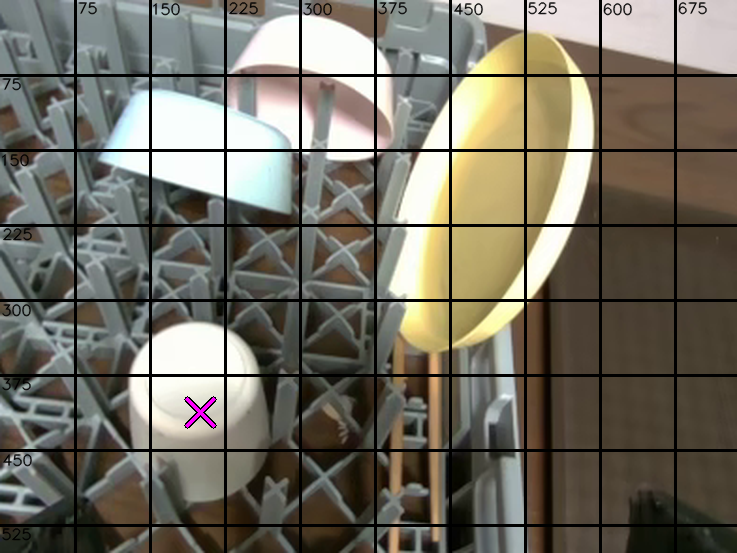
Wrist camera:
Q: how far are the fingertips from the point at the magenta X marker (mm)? roughly 182 millimetres
